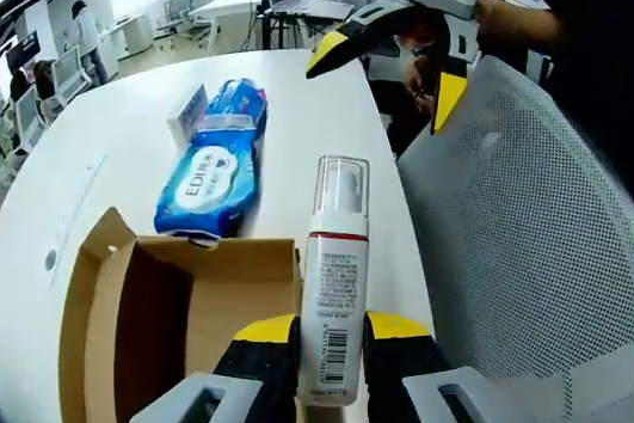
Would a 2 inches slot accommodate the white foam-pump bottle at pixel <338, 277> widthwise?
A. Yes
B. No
A

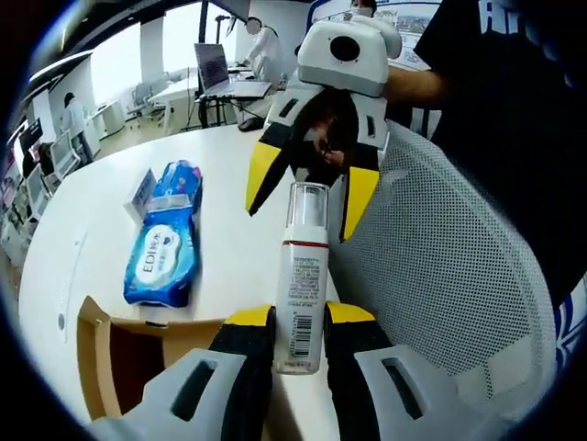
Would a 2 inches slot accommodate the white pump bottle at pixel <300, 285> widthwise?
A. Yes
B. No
A

